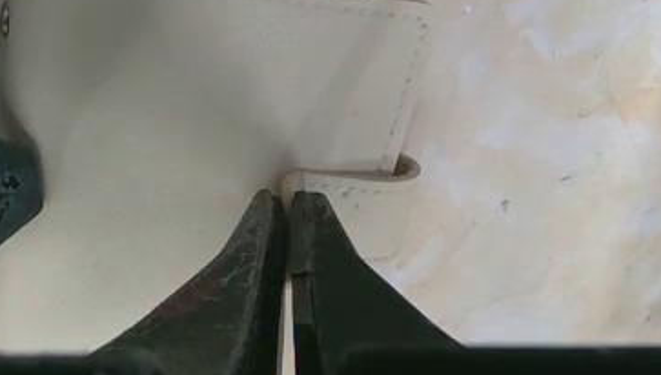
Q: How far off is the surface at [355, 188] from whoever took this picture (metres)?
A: 0.160
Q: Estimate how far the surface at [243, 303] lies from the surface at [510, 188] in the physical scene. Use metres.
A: 0.117
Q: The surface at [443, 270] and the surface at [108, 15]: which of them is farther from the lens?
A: surface at [443, 270]
